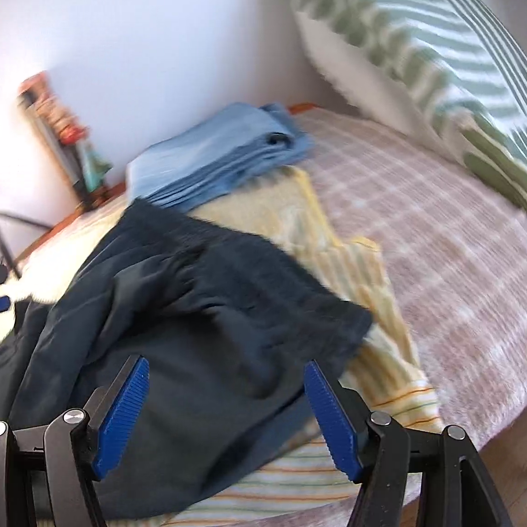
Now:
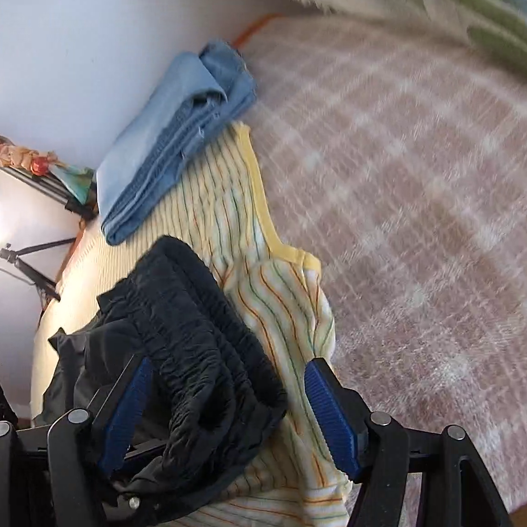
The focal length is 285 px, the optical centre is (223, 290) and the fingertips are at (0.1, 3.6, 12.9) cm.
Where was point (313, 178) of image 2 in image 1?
[361, 213]
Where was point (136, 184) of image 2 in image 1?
[191, 180]
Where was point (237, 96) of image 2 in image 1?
[297, 149]
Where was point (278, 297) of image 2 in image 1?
[351, 268]
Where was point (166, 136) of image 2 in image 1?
[238, 153]
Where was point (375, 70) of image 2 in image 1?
[401, 164]
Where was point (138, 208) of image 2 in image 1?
[184, 201]
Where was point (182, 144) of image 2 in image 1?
[247, 165]
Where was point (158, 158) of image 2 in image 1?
[223, 167]
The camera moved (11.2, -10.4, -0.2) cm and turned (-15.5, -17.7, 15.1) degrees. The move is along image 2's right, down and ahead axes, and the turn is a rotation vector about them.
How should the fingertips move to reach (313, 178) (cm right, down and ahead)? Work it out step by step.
Same point in image 1: (361, 213)
Lens distortion: too large to triangulate
Depth ≈ 17.4 cm
Right of the camera ≈ 6.0 cm
Down from the camera ≈ -7.5 cm
From the fingertips = (right, down, depth) - fingertips = (6.0, -7.5, 17.4) - (0.1, 3.6, 12.9) = (5.9, -11.1, 4.5) cm
If I closed now, would that point be between the fingertips? no
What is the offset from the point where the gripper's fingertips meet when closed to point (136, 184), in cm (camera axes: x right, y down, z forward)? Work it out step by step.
Same point in image 1: (191, 180)
Lens distortion: large, but it mostly cancels out here
Without the rotation = (191, 180) rotated by (15.5, 17.7, -15.1) degrees = (238, 82)
Parallax in x = 238 - 136 = 102 px
Pixels from centre = 238 - 223 = 15 px
Depth = (focal length · move right - pixels from centre · move ahead) / parallax = (285 · 11.2 - 15 · (-0.2)) / 102 = (3192 - (-3)) / 102 = 3195 / 102 = 31.3 cm
Right of the camera ≈ -10.4 cm
Down from the camera ≈ -12.7 cm
From the fingertips = (right, down, depth) - fingertips = (-10.4, -12.7, 31.3) - (0.1, 3.6, 12.9) = (-10.5, -16.3, 18.4) cm
If I closed now, would that point be between the fingertips? no
